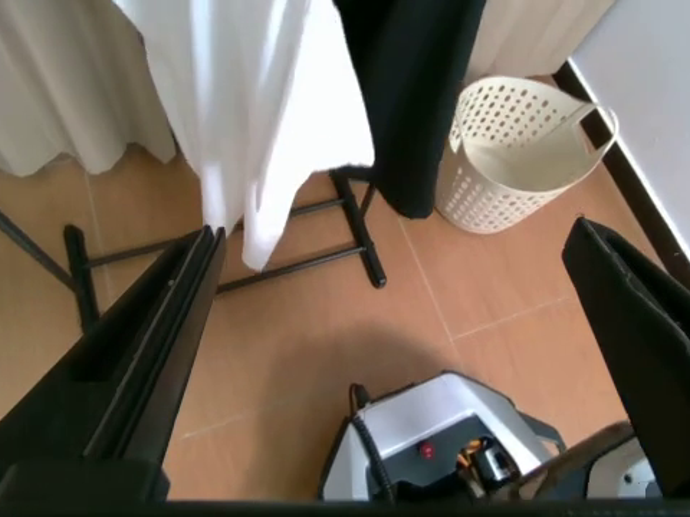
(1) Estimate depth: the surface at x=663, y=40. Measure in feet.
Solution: Maybe 4 feet.
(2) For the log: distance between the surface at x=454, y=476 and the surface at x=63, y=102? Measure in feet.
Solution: Roughly 4 feet in a straight line.
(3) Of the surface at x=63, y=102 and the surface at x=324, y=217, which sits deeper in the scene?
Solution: The surface at x=324, y=217 lies farther out.
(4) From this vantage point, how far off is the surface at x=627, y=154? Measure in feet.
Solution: Its depth is about 5 feet.
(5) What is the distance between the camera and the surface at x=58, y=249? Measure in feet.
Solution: About 4 feet from the camera.
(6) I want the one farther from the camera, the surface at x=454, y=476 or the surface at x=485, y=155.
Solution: I think the surface at x=485, y=155.
